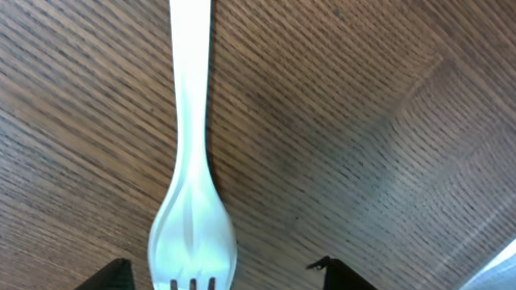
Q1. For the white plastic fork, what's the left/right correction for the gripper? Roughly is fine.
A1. 12 millimetres to the left

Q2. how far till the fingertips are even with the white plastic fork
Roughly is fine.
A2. 19 millimetres

